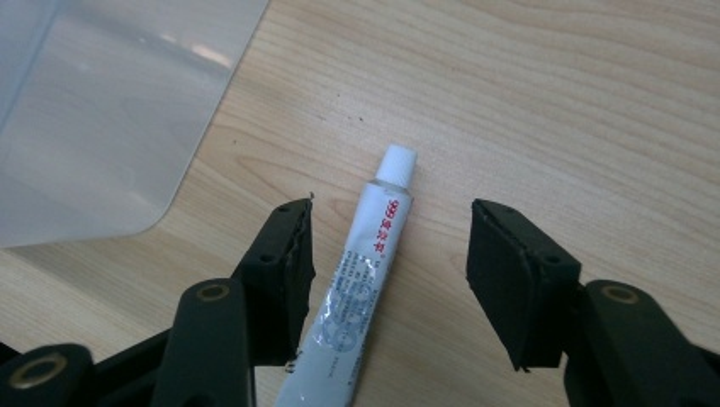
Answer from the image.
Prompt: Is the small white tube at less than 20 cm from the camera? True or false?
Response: true

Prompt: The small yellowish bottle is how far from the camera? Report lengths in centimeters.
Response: not in frame

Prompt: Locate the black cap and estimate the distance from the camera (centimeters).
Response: no black cap in this image

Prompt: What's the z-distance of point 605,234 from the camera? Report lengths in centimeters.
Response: about 15.9 cm

